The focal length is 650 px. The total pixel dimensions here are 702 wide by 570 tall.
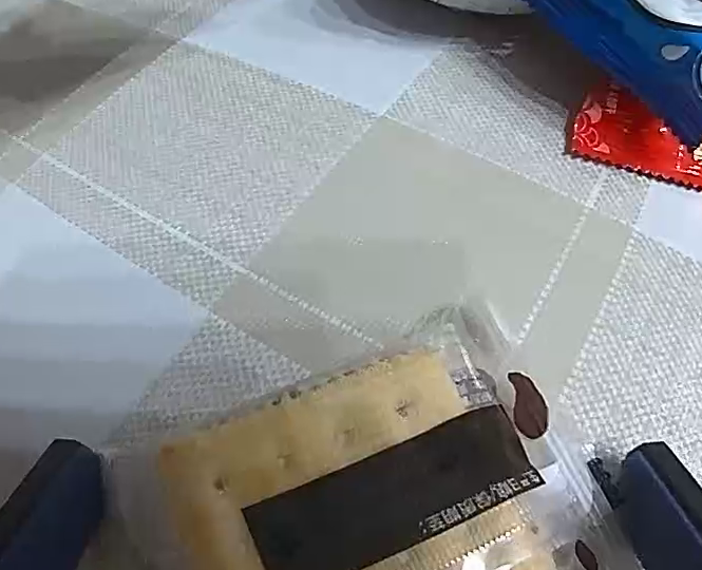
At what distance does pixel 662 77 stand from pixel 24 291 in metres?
0.162

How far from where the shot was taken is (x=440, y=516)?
100 mm

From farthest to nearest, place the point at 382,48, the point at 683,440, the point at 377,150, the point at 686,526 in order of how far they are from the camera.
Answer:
the point at 382,48 > the point at 377,150 > the point at 683,440 > the point at 686,526

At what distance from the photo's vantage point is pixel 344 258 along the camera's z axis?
149 mm

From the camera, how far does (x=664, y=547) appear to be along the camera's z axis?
0.089 meters

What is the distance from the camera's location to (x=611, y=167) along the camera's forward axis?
164mm

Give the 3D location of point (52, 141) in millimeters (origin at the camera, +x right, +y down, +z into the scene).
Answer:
(-88, -42, 174)

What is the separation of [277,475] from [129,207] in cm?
8.7

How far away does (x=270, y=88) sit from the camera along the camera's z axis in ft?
0.602

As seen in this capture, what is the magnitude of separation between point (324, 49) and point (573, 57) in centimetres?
8.0

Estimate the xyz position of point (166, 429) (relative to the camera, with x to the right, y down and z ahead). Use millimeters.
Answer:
(-37, 29, 126)

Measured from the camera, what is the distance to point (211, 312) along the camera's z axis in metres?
0.141

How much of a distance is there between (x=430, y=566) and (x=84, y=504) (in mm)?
59

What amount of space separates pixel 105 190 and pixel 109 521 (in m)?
0.090

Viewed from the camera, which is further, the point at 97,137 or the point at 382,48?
the point at 382,48

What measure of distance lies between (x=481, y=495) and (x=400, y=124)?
0.107m

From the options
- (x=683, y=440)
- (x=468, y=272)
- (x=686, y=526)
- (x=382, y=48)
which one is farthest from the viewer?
(x=382, y=48)

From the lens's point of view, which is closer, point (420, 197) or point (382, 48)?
point (420, 197)

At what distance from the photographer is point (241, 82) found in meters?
0.185

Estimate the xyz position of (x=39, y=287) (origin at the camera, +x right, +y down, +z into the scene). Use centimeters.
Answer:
(-7.6, 0.1, 14.6)

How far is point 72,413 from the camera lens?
128 mm

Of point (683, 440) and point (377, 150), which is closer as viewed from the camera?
point (683, 440)

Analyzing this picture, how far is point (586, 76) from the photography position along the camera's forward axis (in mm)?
187
